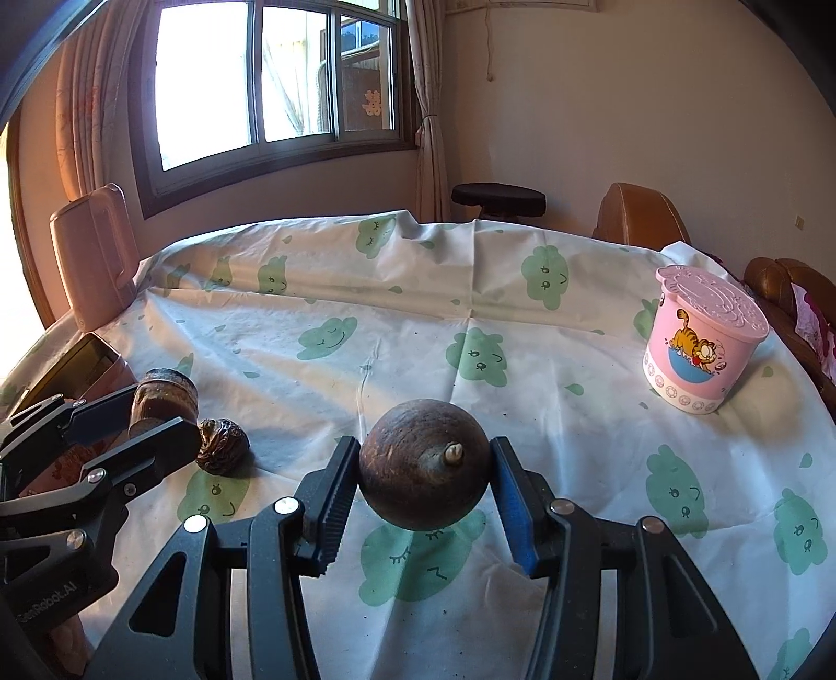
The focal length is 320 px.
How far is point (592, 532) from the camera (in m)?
0.063
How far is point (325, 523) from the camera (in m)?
0.072
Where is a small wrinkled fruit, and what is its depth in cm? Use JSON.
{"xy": [222, 445], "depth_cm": 15.0}
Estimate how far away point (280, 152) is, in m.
1.194
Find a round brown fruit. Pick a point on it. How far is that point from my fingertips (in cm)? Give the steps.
Where the fingertips would meet: pixel (424, 449), depth ≈ 12.9 cm
Round brown fruit: pixel (424, 471), depth ≈ 9.2 cm
Ahead = object depth - fingertip depth = 9.2 - 12.9 = -3.7 cm
Right of the fingertips ≈ 0.0 cm
Down from the fingertips ≈ -0.4 cm
Total distance = sqrt(ahead^2 + right^2 + down^2) = sqrt((-3.7)^2 + 0.0^2 + (-0.4)^2) = 3.7 cm
